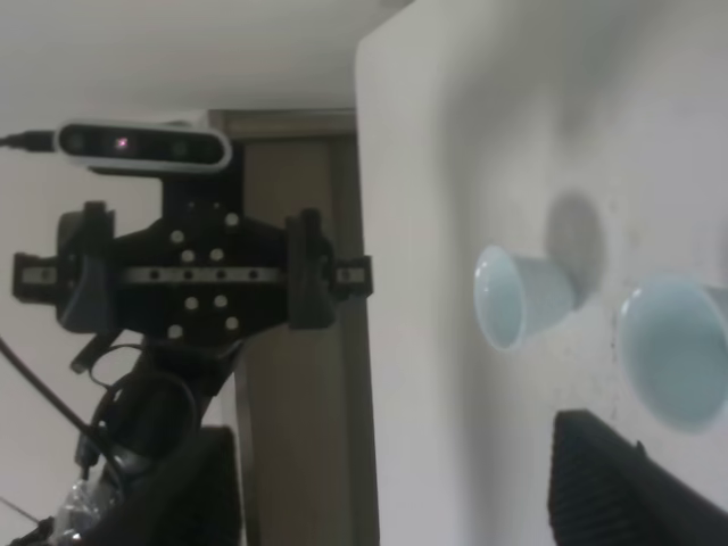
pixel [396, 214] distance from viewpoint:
62 cm
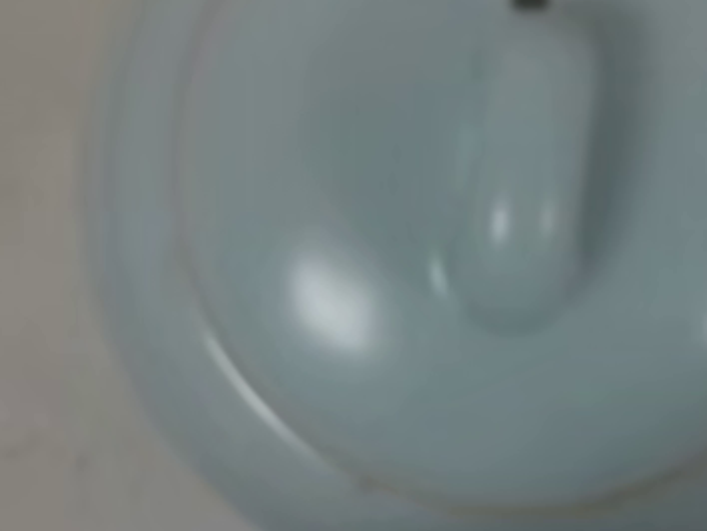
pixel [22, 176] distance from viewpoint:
27 cm
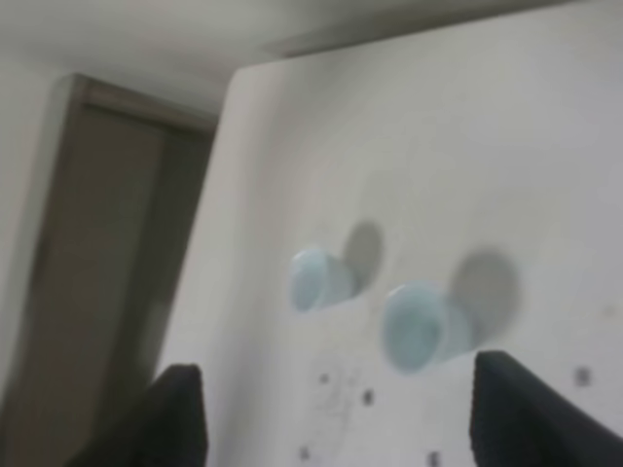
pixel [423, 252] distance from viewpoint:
43 cm
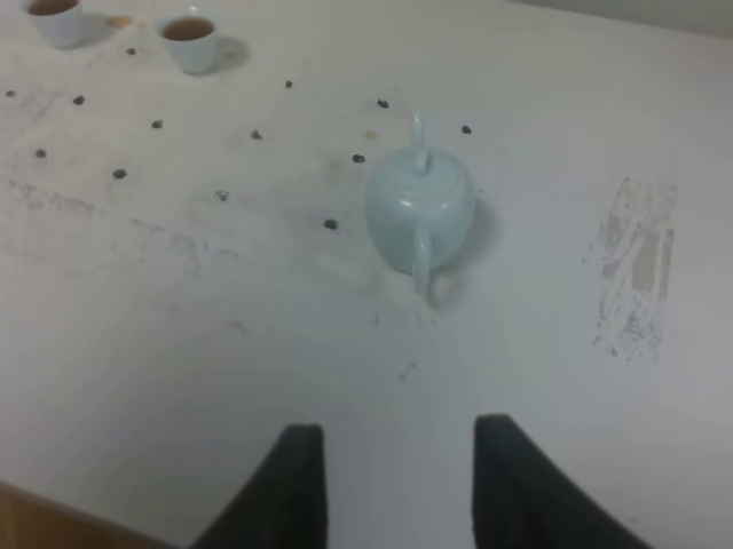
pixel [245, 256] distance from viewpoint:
48 cm
